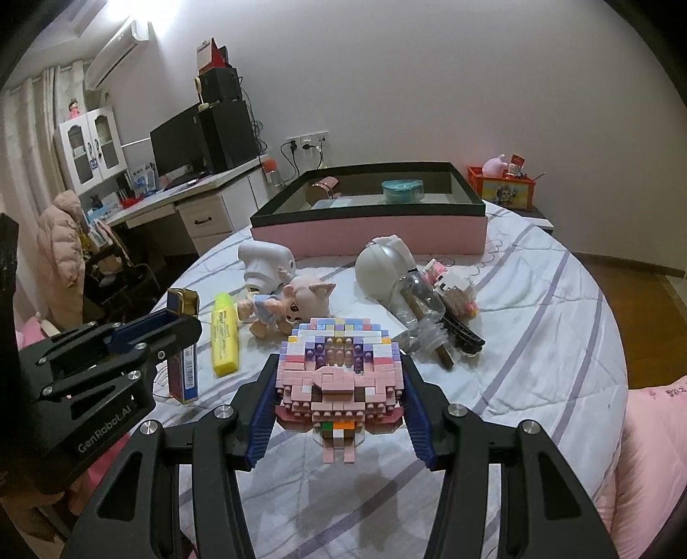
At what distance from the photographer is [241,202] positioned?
1.17m

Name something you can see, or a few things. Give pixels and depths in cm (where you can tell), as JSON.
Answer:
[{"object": "striped bedspread", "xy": [536, 310], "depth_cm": 18.5}, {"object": "white plug adapter", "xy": [266, 266], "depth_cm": 25.9}, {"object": "clear bottle", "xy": [423, 301]}, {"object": "pig doll", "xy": [296, 304], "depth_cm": 20.6}, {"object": "white dome", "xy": [385, 266], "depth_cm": 20.3}, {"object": "yellow highlighter", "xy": [225, 333], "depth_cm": 21.9}]

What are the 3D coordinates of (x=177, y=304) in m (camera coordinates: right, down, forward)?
(-0.110, 0.006, 0.158)

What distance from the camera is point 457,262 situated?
0.26 meters

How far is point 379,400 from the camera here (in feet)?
0.29

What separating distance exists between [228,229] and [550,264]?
1202 millimetres

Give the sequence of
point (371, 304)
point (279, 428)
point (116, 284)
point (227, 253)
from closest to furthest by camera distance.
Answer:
point (279, 428) < point (371, 304) < point (227, 253) < point (116, 284)

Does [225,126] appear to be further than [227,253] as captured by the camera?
Yes

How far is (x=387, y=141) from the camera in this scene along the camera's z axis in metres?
1.20

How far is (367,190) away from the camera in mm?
466

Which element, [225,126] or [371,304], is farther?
[225,126]

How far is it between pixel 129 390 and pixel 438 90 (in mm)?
1483

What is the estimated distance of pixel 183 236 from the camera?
6.616 feet

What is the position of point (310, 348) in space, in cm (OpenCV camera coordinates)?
(-1.1, 2.2, 10.5)

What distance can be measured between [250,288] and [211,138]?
3.973 ft

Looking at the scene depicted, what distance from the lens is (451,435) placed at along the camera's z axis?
0.218ft

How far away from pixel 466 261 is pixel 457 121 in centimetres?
123.4

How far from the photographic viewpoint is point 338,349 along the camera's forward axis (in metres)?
0.11
